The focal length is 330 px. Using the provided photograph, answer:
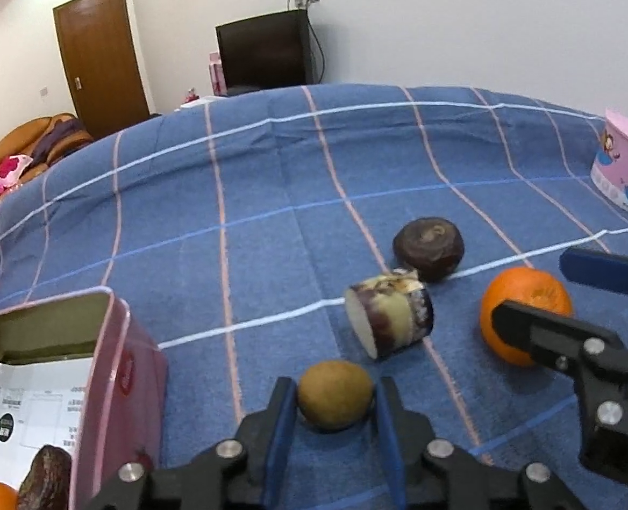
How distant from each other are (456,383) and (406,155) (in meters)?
0.200

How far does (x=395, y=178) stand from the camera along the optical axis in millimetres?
254

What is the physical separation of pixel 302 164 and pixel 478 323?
0.177 m

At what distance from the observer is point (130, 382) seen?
0.104m

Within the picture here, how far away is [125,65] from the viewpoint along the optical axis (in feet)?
10.012

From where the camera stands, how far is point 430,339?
142 millimetres

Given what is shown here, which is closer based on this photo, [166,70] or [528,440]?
[528,440]

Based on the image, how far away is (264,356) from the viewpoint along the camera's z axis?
0.142 meters

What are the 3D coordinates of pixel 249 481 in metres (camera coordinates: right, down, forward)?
(-0.017, 0.053, 0.064)

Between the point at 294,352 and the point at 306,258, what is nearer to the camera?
the point at 294,352

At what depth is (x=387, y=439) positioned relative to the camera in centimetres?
8.1

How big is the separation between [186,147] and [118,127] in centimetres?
423.5

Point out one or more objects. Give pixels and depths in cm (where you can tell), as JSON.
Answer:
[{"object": "dark wrinkled fruit", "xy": [44, 486]}, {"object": "open pink tin", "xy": [130, 362], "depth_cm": 10.8}]

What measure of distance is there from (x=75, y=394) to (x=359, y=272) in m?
0.170

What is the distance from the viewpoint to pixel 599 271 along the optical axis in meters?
0.113

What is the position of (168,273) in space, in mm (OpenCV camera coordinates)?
(-91, 9, 192)

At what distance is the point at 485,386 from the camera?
119mm

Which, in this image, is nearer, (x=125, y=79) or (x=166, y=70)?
(x=166, y=70)
